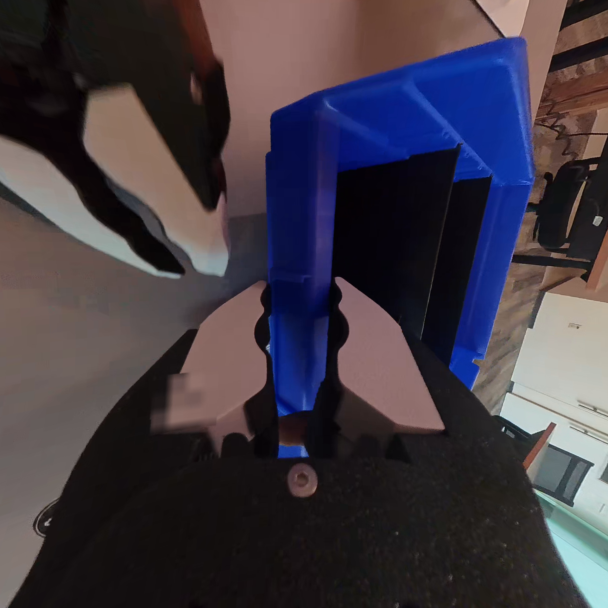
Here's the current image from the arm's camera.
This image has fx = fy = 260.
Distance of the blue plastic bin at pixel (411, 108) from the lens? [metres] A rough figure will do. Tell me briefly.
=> Roughly 0.09 meters from the viewpoint.
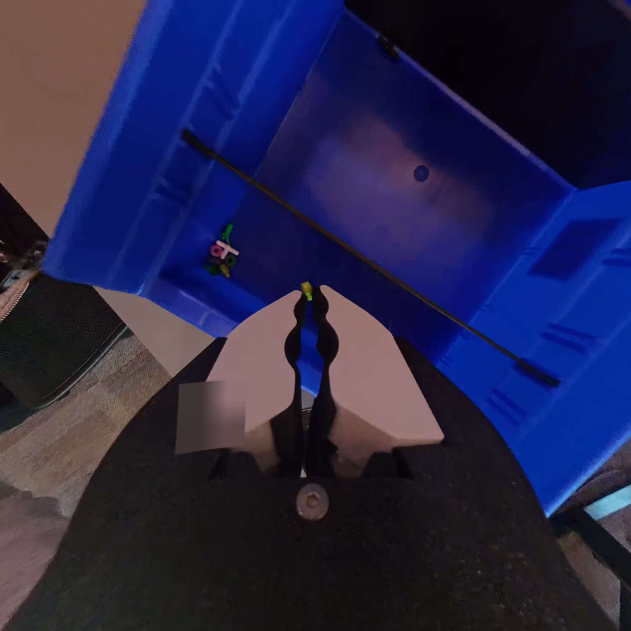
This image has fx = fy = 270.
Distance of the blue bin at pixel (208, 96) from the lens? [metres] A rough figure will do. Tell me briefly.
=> Roughly 0.10 meters from the viewpoint.
